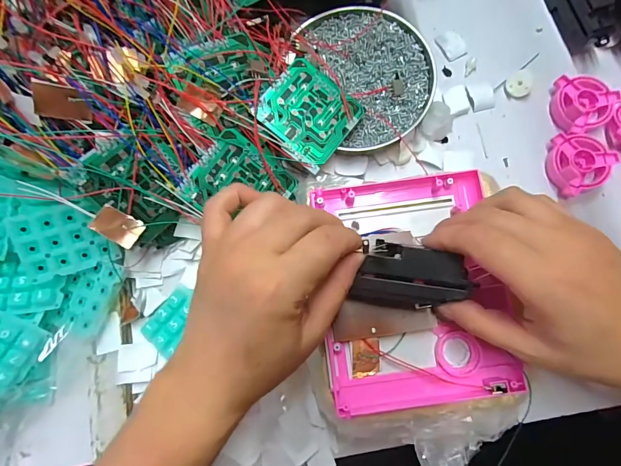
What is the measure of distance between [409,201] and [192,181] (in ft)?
0.559

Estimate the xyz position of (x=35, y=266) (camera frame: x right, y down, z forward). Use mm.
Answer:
(-200, 24, 276)

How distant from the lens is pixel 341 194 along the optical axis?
0.282 meters

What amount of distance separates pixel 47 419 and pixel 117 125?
23.4 centimetres

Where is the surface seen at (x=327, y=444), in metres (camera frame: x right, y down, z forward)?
(0.014, 0.164, 0.276)

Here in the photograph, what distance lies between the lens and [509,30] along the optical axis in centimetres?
33.0

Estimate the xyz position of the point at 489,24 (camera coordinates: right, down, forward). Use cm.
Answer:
(17.4, -20.2, 33.3)

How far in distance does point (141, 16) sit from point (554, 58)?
0.352m

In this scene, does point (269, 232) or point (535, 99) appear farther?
point (535, 99)

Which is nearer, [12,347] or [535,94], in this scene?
[12,347]

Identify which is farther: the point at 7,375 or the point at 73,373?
the point at 73,373

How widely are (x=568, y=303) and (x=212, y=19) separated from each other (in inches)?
12.00

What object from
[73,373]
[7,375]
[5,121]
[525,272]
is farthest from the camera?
[73,373]

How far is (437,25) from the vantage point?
0.336 m

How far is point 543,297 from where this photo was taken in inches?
6.67

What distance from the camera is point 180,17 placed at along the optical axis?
0.263 m

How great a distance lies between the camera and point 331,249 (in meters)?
0.187

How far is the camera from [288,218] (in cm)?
19.9

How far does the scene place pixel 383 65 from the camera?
32.0cm

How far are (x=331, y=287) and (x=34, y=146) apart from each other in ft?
0.722

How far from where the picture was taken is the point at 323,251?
18.5 cm

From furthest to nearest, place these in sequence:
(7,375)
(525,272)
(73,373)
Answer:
1. (73,373)
2. (7,375)
3. (525,272)

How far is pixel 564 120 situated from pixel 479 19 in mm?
129
